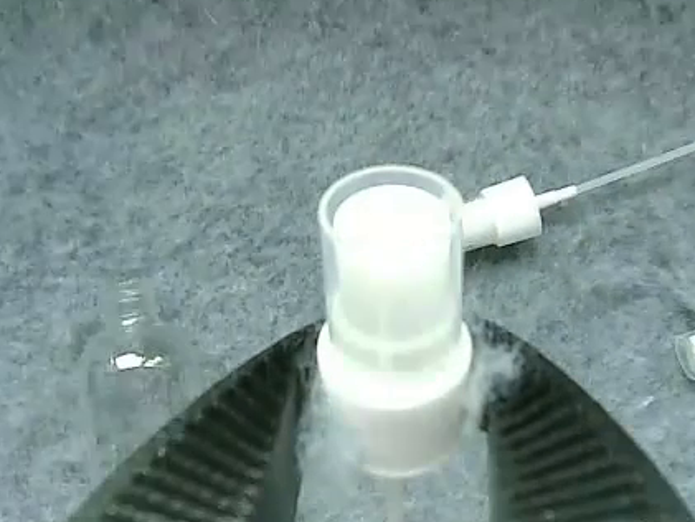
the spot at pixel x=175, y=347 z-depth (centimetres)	28
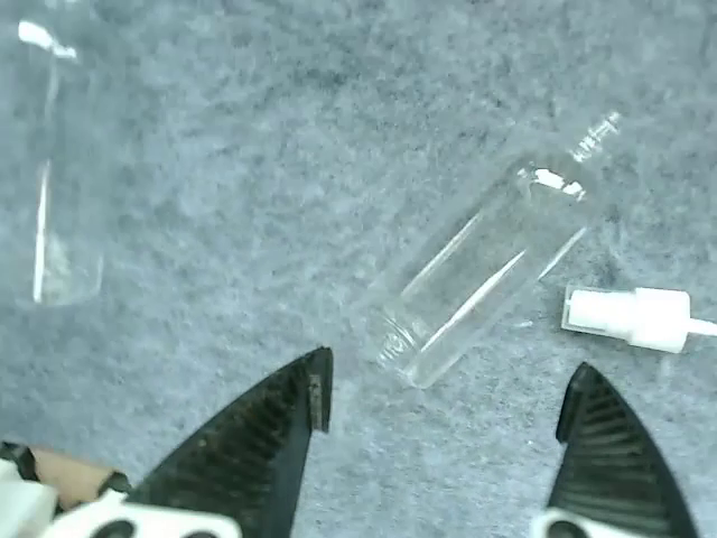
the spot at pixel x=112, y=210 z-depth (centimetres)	20
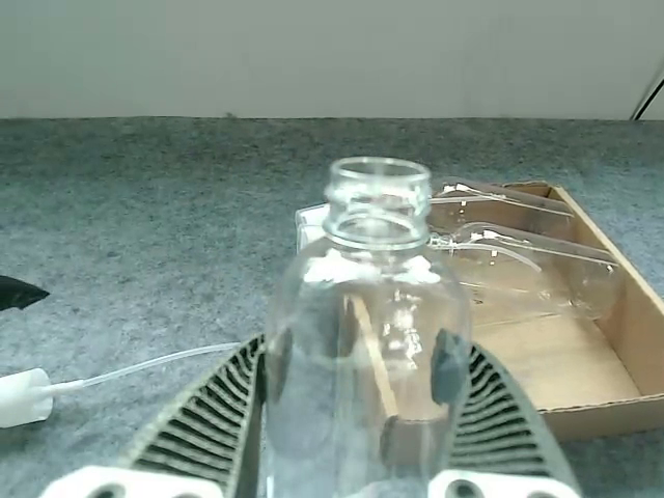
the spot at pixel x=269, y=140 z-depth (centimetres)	43
